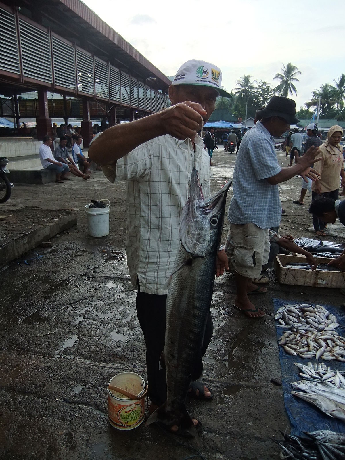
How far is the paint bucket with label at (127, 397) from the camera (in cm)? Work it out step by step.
Opposite edges: (127, 371), (127, 430)
Actual span ≈ 39.8 cm
Span in pixels = 430 - 371 = 59 px
Focal length ≈ 320 px
Distance from the camera = focal length · actual span / span in pixels = 320 · 39.8 / 59 = 215.9 cm
